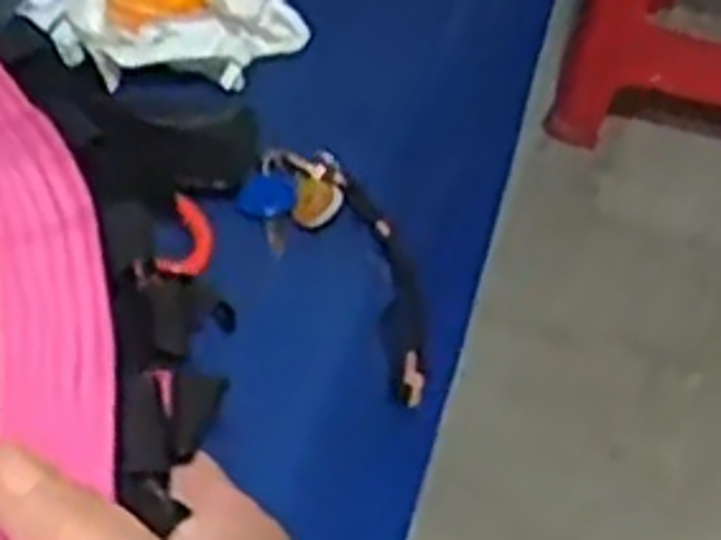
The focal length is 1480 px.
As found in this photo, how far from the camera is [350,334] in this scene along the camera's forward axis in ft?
2.468

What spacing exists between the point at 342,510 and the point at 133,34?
1.005 feet

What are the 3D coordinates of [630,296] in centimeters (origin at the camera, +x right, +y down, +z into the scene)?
(33.2, 3.4, 185.7)

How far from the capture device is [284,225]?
0.742 metres

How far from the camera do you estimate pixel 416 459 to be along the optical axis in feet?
2.589

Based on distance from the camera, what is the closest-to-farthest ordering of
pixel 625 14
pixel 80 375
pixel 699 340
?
pixel 80 375, pixel 699 340, pixel 625 14

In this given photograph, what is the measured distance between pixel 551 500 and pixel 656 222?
0.515 meters

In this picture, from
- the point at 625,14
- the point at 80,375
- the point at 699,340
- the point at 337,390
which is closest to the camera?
the point at 80,375

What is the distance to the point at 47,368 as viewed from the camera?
42.7cm

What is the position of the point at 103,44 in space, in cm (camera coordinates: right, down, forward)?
(-14.7, -12.8, 84.0)

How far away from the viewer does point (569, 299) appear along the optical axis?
1.835 metres

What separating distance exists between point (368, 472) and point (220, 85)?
0.793ft

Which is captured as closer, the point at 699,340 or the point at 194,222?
the point at 194,222

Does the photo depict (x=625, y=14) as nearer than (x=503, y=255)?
No

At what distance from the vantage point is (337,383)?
28.77 inches

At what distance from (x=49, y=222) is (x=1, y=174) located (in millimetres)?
42

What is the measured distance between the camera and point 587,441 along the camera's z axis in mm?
1669

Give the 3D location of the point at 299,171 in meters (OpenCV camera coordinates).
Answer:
(-0.032, -0.050, 0.761)

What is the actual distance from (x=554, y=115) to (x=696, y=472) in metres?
0.716

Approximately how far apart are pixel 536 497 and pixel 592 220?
1.660ft

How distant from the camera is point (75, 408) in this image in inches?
16.30

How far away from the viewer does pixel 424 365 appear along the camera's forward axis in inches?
32.64
